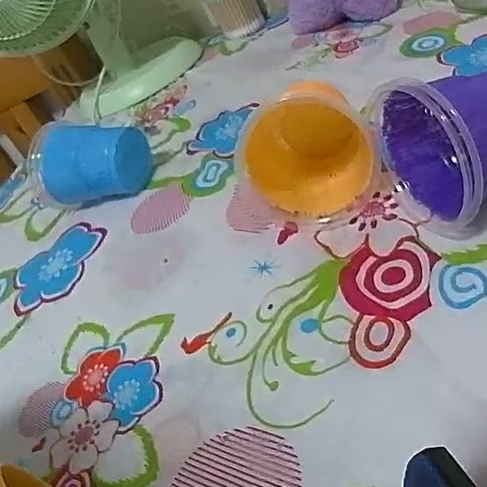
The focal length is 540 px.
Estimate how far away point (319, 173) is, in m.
0.31
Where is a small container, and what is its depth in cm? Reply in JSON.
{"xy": [310, 156], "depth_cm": 30.7}
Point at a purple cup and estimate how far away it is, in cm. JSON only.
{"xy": [455, 136], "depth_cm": 19.8}
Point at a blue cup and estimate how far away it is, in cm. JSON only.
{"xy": [75, 164], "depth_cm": 40.5}
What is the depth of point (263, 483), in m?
0.20
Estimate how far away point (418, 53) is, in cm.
37.9
